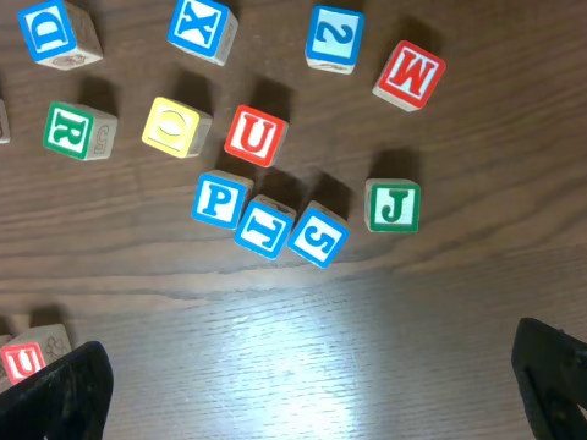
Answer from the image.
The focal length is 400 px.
After turning the image 90 degrees counterclockwise, is the blue block seen at 45,23 below or above the green cube seen at 393,194?
below

If the image were rotated 180 degrees in its own plane, which side of the blue block seen at 45,23 would the blue cube seen at 335,23 be on, left or right?
left

If a loop walks image rows from top to bottom, which of the blue cube seen at 335,23 or the green cube seen at 393,194 does it hit first?
the blue cube

With y pointing up, when moving the mouse from the blue cube seen at 335,23 to the green cube seen at 393,194, is the vertical offset positive or negative?
negative

